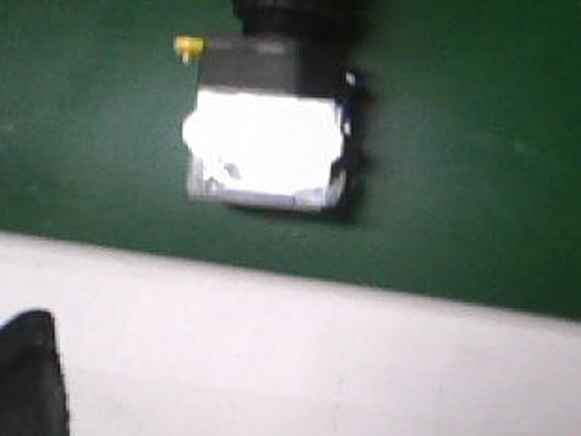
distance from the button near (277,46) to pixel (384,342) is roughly 11.9 centimetres
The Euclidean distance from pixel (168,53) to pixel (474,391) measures 13.8 centimetres.
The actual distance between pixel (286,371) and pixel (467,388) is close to 5.6 centimetres.
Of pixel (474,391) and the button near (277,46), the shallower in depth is the button near (277,46).
